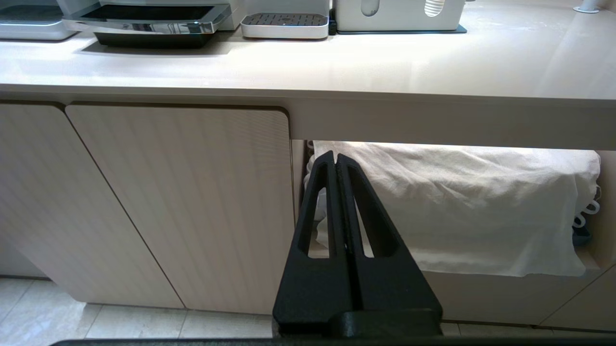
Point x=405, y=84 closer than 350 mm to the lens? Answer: No.
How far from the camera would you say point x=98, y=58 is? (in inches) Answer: Approximately 24.1 in.
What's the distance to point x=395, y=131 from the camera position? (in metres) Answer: Approximately 0.554 m.
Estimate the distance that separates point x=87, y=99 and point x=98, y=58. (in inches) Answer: Approximately 4.4 in.
